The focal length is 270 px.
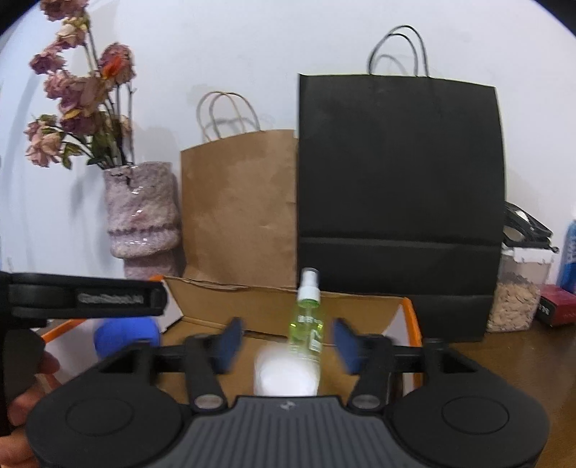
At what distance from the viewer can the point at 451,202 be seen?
0.256 meters

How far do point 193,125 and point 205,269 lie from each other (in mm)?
259

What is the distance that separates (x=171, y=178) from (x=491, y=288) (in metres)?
0.507

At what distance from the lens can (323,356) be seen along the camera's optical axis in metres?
0.288

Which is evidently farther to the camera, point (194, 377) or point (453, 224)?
point (453, 224)

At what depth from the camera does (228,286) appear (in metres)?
0.331

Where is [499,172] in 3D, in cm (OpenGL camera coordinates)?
(24.1, 10.1, -22.5)

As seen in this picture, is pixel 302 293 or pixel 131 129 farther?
pixel 131 129

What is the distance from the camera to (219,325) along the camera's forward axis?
0.351 m

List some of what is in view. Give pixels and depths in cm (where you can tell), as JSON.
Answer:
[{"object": "green spray bottle", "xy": [308, 317], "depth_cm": 25.4}, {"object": "red box", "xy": [556, 306]}, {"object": "white cap", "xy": [286, 371]}]

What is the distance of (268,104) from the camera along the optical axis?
14.85 inches

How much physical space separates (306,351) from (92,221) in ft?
2.089

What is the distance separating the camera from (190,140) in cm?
42.6

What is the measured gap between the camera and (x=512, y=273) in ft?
0.842

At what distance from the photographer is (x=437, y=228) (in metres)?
0.268

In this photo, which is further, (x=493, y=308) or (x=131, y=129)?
(x=131, y=129)

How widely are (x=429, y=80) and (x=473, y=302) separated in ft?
0.892

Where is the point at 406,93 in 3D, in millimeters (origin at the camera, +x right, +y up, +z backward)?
(134, 191, -241)
